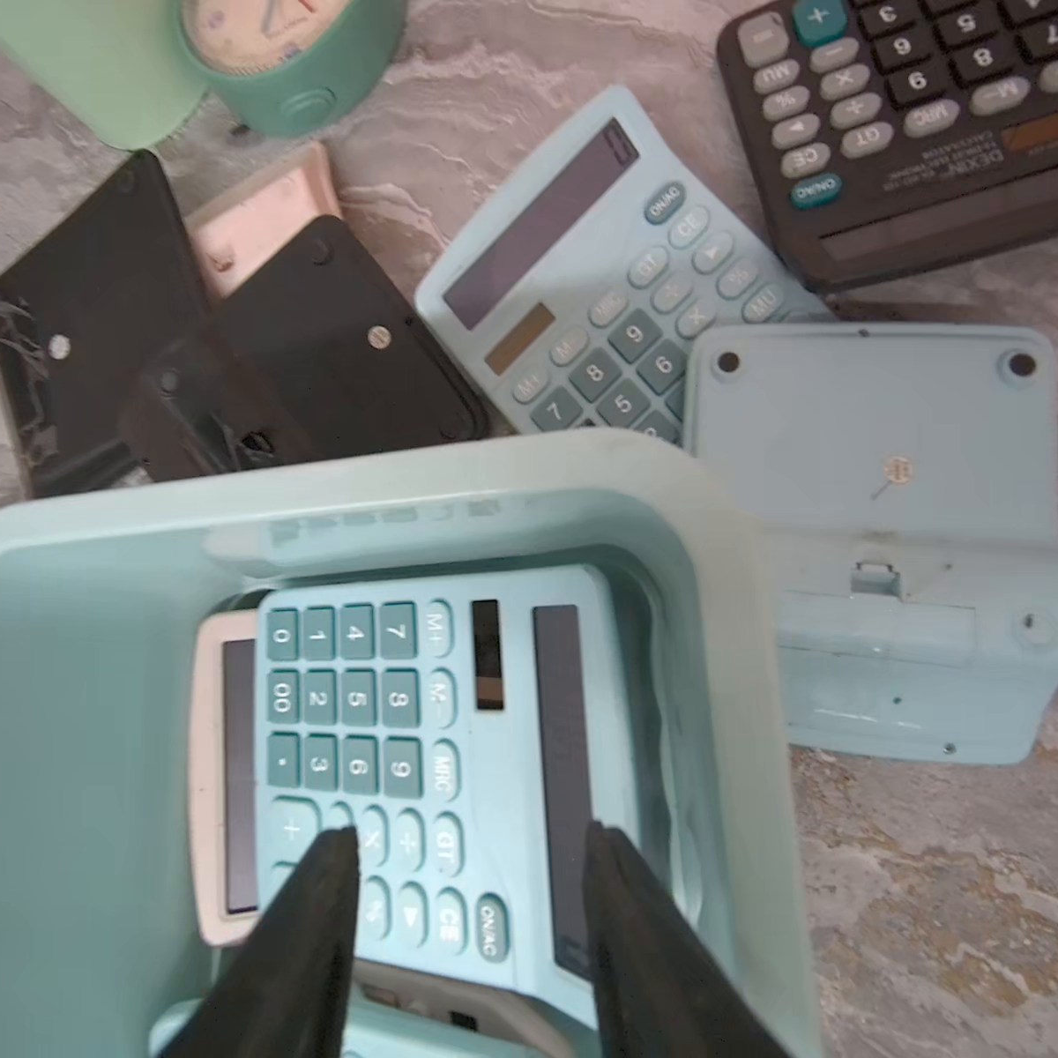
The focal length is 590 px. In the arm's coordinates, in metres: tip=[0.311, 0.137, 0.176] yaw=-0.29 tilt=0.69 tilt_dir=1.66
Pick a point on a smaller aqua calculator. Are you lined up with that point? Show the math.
Smaller aqua calculator: at (413, 711)
Where the gripper would land, going straight down: (565, 752)
Gap right in the picture ≈ -0.052 m
Gap up in the picture ≈ 0.010 m
Picture right, in the arm's axes = (cos(yaw), sin(yaw)) = (cos(-0.29), sin(-0.29)) = (0.958, -0.286)
Picture up, in the arm's axes = (-sin(yaw), cos(yaw)) = (0.286, 0.958)
Move = gap right * picture right + gap up * picture up = -0.052 * (0.958, -0.286) + 0.010 * (0.286, 0.958) = (-0.047, 0.024) m
Target = tip + move = (0.311, 0.137) + (-0.047, 0.024) = (0.264, 0.161) m
Distance to move = sqrt((-0.047)^2 + 0.024^2) = 0.053 m
Lined up (within 0.02 m)? 0.053 >= 0.02, so no
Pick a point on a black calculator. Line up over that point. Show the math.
Black calculator: at (947, 130)
Where the gripper would land, going straight down: (565, 752)
Gap right in the picture ≈ 0.140 m
Gap up in the picture ≈ 0.209 m
Picture right, in the arm's axes = (cos(yaw), sin(yaw)) = (cos(-0.29), sin(-0.29)) = (0.958, -0.286)
Picture up, in the arm's axes = (-sin(yaw), cos(yaw)) = (0.286, 0.958)
Move = gap right * picture right + gap up * picture up = 0.140 * (0.958, -0.286) + 0.209 * (0.286, 0.958) = (0.194, 0.160) m
Target = tip + move = (0.311, 0.137) + (0.194, 0.160) = (0.505, 0.297) m
Distance to move = sqrt(0.194^2 + 0.160^2) = 0.251 m
Lined up to begin with (within 0.02 m)? 0.251 >= 0.02, so no
